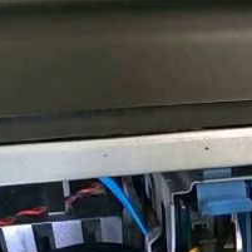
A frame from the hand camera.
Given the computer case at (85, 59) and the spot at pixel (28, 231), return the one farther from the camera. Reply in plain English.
My answer is the spot at pixel (28, 231).
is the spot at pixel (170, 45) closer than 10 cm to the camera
No.
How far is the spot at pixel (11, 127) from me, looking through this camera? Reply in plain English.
The camera is 13.4 cm from the spot at pixel (11, 127).
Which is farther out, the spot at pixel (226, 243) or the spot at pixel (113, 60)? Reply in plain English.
The spot at pixel (226, 243) is deeper.
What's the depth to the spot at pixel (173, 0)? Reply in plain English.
Looks like 13.7 cm.
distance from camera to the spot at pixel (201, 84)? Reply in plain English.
Depth: 13.4 cm.
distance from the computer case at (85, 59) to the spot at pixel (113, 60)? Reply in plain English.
Somewhere around 0.7 cm.
